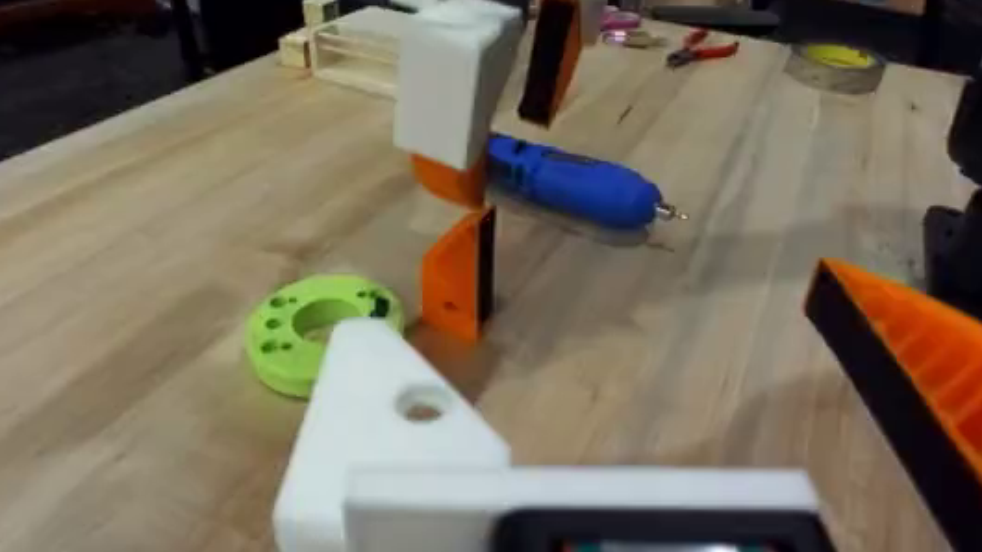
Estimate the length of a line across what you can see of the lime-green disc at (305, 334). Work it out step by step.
Actual size ~ 8.7 cm
Endpoints: (253, 370), (377, 285)
Size in pixels = sqrt((377 - 253)**2 + (370 - 285)**2) = 150 px
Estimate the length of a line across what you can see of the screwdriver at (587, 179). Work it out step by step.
Actual size ~ 4.3 cm
Endpoints: (577, 214), (593, 159)
Size in pixels = sqrt((593 - 577)**2 + (214 - 159)**2) = 57 px
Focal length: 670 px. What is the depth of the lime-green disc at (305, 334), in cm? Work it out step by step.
Distance = focal length * actual size / size in pixels = 670 * 8.7 / 150 = 38.9 cm
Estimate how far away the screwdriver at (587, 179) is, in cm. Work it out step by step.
Distance = focal length * actual size / size in pixels = 670 * 4.3 / 57 = 50.5 cm
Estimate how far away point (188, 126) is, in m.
0.631
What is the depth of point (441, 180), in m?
0.289
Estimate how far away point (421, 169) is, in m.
0.287
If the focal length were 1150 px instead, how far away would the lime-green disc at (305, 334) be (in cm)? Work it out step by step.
Distance = focal length * actual size / size in pixels = 1150 * 8.7 / 150 = 66.7 cm
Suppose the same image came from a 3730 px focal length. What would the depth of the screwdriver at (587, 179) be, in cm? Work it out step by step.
Distance = focal length * actual size / size in pixels = 3730 * 4.3 / 57 = 281.4 cm
